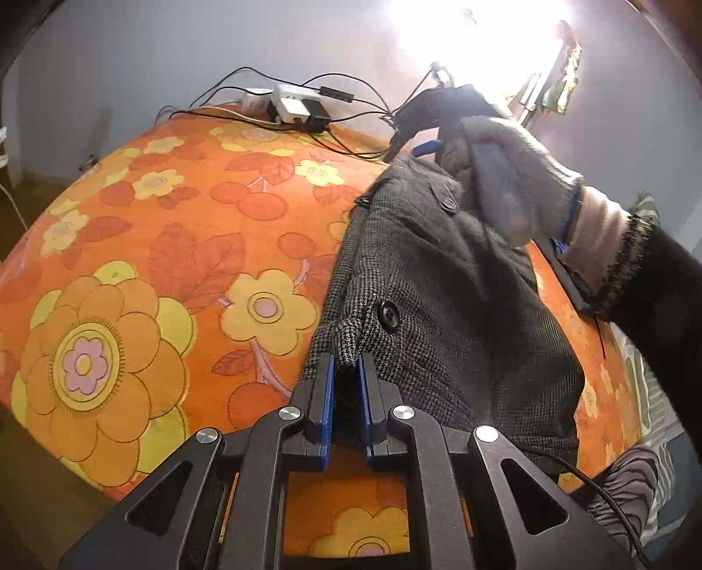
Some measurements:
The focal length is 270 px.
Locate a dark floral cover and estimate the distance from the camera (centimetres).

dark floral cover not found

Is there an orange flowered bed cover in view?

yep

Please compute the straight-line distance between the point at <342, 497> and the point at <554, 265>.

60.0 cm

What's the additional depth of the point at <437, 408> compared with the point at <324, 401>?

5.3 cm

